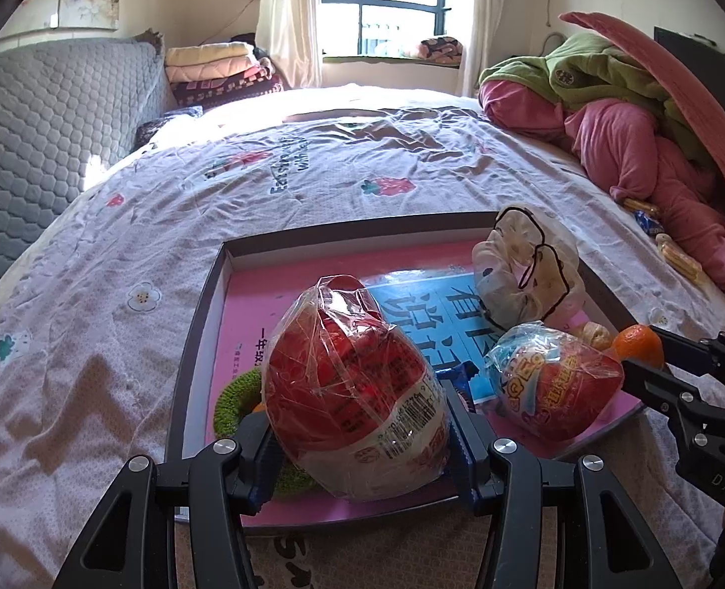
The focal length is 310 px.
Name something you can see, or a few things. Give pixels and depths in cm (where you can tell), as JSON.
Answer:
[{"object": "green crocheted ring", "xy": [234, 399]}, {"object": "lilac flowered cover", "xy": [124, 244], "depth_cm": 29.4}, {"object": "shallow tray", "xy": [201, 314], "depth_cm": 19.5}]

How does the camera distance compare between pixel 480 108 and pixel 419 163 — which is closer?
pixel 419 163

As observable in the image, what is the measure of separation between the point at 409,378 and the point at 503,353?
0.313ft

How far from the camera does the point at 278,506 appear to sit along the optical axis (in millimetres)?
121

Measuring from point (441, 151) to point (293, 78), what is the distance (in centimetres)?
215.7

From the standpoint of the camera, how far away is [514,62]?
0.72m

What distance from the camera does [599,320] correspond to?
197 mm

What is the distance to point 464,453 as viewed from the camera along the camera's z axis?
2.83 inches

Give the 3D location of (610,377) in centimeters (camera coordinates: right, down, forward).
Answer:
(11.8, 3.8, 10.8)

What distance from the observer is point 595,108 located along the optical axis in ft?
1.55

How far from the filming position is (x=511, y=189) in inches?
15.94

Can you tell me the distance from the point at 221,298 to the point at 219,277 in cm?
1.8

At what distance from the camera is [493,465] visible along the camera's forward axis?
0.07m

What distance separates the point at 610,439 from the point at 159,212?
0.53m

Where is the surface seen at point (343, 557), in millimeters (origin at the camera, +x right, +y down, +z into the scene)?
(-10, 121, 104)

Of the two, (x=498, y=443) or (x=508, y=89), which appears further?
(x=508, y=89)

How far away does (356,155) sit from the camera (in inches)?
18.81

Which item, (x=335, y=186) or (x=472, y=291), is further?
(x=335, y=186)
